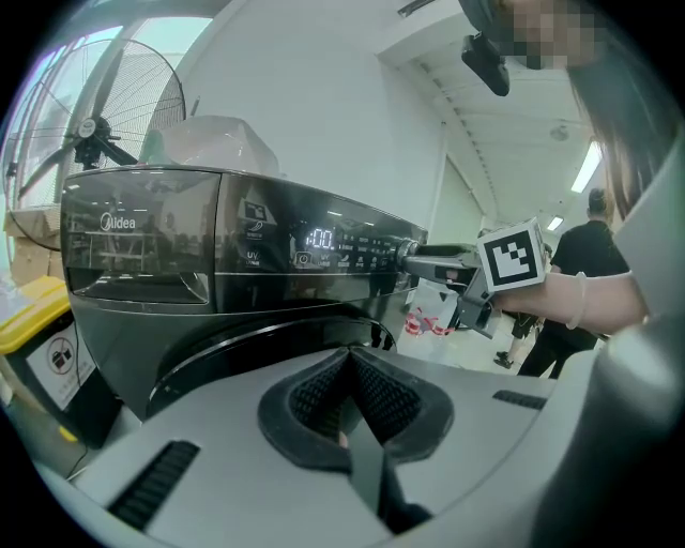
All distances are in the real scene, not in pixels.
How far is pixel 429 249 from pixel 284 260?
0.242m

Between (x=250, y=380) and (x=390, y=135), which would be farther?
(x=390, y=135)

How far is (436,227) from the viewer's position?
2146 mm

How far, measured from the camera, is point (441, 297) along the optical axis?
1207mm

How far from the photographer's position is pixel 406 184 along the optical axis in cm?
130.3

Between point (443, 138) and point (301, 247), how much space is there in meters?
2.372

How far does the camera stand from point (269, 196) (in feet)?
0.442

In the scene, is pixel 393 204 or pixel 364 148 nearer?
pixel 364 148

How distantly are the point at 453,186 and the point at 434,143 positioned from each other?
3.616 ft

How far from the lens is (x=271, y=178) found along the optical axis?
13.2 cm

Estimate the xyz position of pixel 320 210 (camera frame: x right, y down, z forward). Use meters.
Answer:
(-0.026, -0.066, 0.168)

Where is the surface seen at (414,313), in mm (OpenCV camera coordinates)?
(588, 351, 1273)

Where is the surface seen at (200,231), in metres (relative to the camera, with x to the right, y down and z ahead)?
(-0.123, -0.034, 0.110)

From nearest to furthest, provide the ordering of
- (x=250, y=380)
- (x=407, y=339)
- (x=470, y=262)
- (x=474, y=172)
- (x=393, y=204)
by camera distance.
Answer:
(x=250, y=380) < (x=470, y=262) < (x=407, y=339) < (x=393, y=204) < (x=474, y=172)

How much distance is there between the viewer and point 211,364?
11.3 centimetres

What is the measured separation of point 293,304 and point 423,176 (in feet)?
5.932

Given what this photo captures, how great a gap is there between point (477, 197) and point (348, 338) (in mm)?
4518

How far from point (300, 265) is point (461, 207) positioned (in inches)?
139.06

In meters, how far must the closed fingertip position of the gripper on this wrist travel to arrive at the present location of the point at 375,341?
0.144

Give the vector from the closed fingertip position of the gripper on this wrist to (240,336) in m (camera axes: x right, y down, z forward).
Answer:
(-0.106, 0.008, 0.021)

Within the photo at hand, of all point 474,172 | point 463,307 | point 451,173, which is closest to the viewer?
point 463,307

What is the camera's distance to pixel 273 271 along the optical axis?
0.155 metres

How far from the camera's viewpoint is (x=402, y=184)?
1280 mm

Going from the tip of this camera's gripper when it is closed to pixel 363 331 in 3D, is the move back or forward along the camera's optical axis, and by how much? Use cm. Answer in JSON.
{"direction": "forward", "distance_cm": 11.0}

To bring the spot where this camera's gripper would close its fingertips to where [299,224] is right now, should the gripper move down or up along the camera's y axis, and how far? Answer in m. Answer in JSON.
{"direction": "up", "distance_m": 0.102}

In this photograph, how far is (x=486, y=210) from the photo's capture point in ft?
11.924
